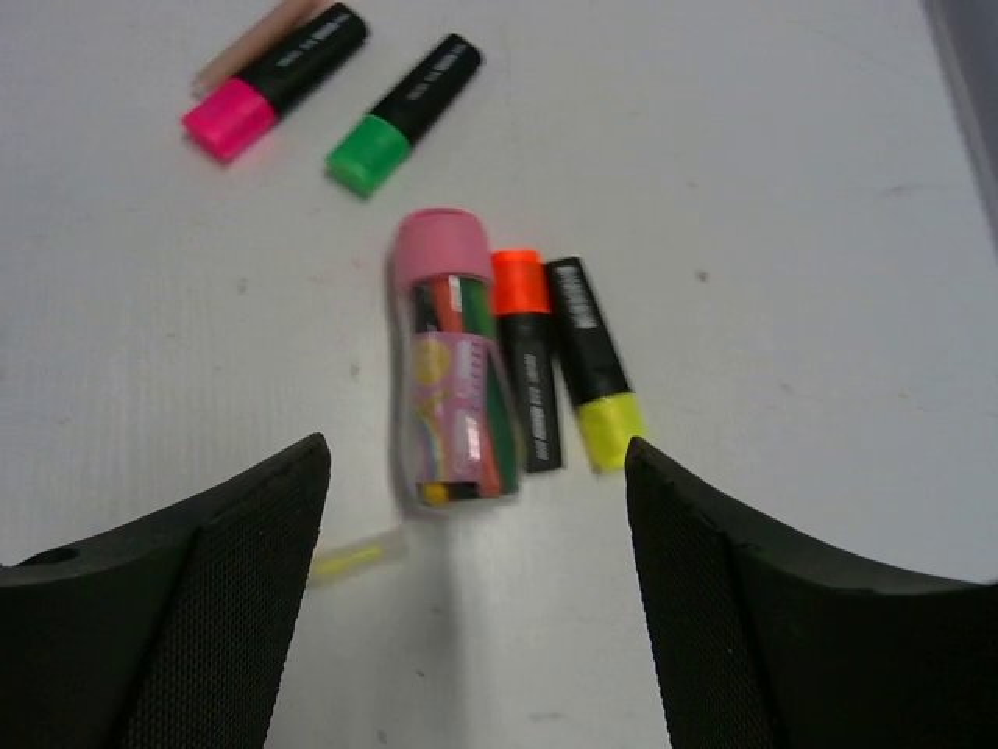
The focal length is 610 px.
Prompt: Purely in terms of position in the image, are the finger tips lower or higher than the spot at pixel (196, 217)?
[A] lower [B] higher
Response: A

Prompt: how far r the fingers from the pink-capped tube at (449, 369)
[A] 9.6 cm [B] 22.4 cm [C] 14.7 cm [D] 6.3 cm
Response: A

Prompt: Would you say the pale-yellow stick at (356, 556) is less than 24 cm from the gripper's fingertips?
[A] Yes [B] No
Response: A

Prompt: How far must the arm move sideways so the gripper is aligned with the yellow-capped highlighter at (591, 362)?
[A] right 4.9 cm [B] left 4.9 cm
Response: A

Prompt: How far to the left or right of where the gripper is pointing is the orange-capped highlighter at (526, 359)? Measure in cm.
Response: Right 1.8 cm.

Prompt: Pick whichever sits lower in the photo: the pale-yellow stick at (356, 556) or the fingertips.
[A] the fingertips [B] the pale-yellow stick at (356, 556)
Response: B

